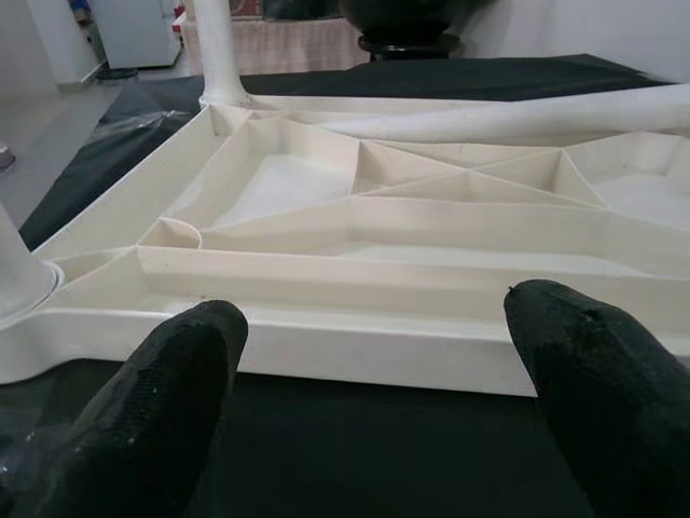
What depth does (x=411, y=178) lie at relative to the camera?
0.333 m

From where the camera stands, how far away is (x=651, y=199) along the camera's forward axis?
312 mm

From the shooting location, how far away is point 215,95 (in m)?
0.448

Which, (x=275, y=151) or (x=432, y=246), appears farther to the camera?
(x=275, y=151)

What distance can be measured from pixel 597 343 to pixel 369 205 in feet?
0.659

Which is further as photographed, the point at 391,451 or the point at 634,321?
the point at 391,451

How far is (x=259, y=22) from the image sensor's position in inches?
44.86

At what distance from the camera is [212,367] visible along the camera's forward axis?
0.081 meters

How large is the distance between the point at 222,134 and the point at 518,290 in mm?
387

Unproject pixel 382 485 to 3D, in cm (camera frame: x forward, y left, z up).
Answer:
(17.0, -1.3, -8.7)

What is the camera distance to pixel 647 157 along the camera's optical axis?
356 mm

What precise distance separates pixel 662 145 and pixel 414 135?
0.199 m

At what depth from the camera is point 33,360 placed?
0.205 meters

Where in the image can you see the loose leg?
[516,112]

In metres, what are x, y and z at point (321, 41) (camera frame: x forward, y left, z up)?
(1.191, 0.071, 0.594)

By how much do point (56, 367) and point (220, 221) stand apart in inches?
5.30

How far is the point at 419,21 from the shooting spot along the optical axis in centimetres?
96.2
